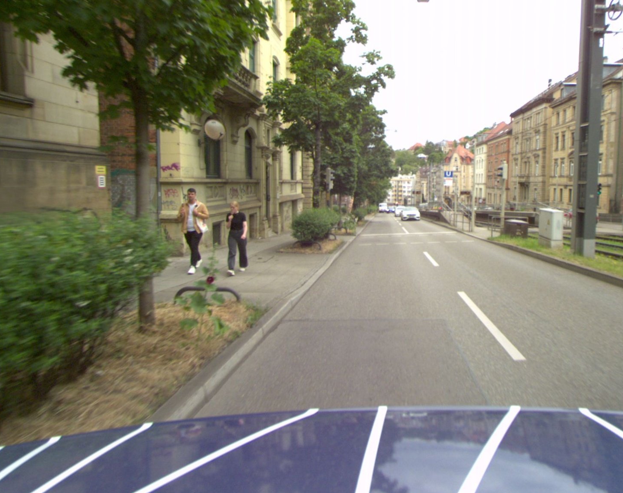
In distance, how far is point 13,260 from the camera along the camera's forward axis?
2559mm

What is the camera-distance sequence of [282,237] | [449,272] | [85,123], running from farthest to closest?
[282,237] > [449,272] > [85,123]

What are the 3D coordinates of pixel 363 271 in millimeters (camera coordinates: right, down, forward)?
(1434, 628, 10098)

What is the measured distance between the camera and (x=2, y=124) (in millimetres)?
6143

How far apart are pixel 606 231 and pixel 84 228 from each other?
7.81 metres

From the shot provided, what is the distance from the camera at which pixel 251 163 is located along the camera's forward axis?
16.5m

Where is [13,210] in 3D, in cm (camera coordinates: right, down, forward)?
(-415, -56, 655)

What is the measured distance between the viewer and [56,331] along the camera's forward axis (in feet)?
8.13

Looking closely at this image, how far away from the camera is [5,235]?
21.6 ft

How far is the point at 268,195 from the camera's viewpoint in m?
18.7

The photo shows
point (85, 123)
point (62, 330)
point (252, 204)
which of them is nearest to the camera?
point (62, 330)

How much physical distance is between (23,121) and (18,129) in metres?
0.15

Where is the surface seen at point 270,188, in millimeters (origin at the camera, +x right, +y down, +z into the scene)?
(-1664, -2716, 18766)

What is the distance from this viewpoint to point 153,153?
10793 mm

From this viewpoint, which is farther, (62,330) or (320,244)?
(320,244)

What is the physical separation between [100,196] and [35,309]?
609cm

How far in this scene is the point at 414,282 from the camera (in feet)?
27.8

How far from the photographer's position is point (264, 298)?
728 centimetres

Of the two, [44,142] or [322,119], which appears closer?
[44,142]

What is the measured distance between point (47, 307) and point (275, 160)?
54.9 feet

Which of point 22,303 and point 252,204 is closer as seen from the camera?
point 22,303

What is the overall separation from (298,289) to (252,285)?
1.08 metres

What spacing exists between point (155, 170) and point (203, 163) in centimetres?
163
